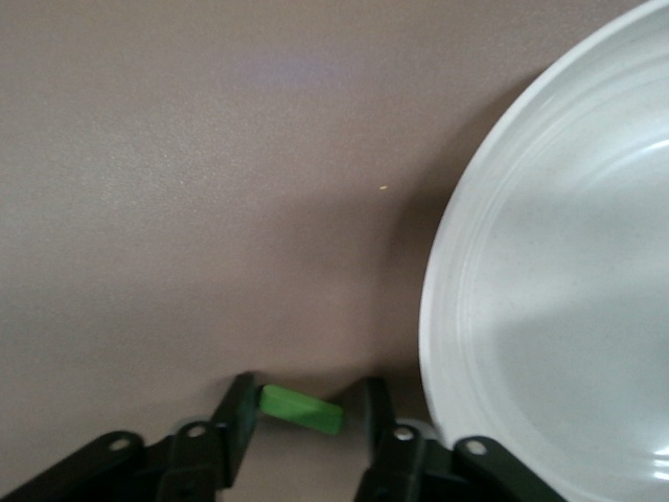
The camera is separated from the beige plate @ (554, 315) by 140 millimetres.
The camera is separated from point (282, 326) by 152 millimetres.
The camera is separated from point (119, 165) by 146 millimetres.
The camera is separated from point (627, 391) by 143 millimetres.
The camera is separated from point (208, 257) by 150 millimetres.
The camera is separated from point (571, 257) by 137 millimetres.
